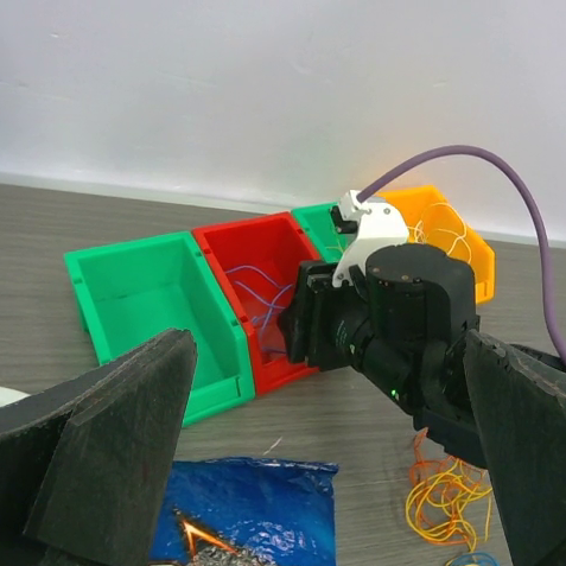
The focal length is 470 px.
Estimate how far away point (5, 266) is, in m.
0.483
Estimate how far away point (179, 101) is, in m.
0.546
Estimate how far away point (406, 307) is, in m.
0.296
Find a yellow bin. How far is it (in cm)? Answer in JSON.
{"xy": [434, 222], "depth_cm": 66.5}
